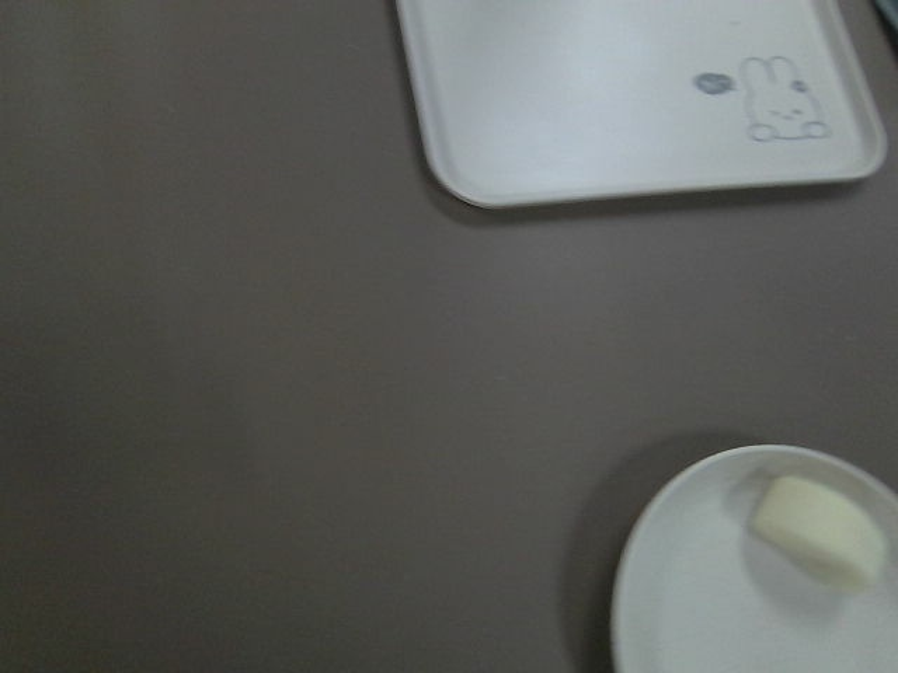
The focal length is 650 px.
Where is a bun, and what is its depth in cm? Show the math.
Pixel: (822, 529)
Endpoints: (765, 491), (881, 572)
Size in the image = √((881 - 765)² + (572 - 491)²) = 141 px
Physical size ≈ 7.1 cm
Depth = focal length · physical size / size in the image = 650 · 7.1 / 141 = 32.7 cm
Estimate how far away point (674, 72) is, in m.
0.427
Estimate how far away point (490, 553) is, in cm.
33.4
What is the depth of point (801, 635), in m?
0.347
